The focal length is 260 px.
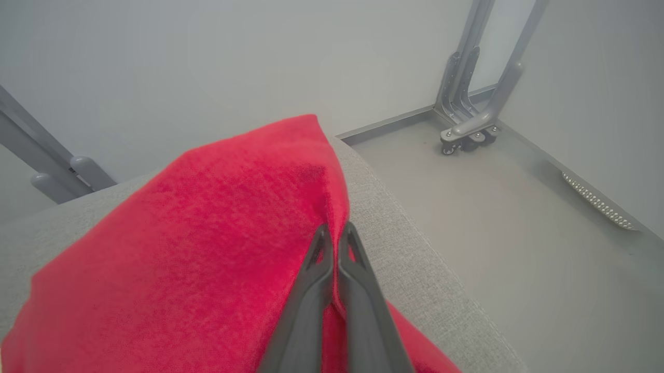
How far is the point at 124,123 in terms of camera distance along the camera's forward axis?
1.639 feet

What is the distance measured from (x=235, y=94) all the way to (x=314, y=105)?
0.604 ft

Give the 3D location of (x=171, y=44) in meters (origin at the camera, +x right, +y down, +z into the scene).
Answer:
(-0.280, -0.285, 0.435)

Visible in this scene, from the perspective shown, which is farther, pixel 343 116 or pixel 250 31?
pixel 343 116

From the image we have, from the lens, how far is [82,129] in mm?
474

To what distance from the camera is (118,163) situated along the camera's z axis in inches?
21.73

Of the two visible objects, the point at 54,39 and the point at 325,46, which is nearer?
the point at 54,39

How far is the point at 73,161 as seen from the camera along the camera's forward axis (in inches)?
19.41

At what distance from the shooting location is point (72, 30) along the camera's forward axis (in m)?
0.370

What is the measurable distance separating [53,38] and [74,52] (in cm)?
3.0

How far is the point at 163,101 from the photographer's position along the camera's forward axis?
496 millimetres

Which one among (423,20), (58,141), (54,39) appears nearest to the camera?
(54,39)

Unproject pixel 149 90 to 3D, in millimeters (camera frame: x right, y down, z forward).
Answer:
(-345, -220, 474)

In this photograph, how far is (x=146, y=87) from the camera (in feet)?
1.536

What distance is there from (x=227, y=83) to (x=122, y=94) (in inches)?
7.46

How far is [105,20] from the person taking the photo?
37.7 centimetres

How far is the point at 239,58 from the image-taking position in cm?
49.3

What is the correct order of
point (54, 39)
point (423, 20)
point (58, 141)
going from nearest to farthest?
1. point (54, 39)
2. point (58, 141)
3. point (423, 20)

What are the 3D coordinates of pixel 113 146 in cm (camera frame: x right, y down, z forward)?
(-45.7, -12.7, 52.2)

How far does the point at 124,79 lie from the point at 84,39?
0.075 m

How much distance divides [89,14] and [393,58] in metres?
0.578

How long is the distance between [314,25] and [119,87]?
381 mm

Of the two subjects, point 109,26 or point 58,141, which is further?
point 58,141
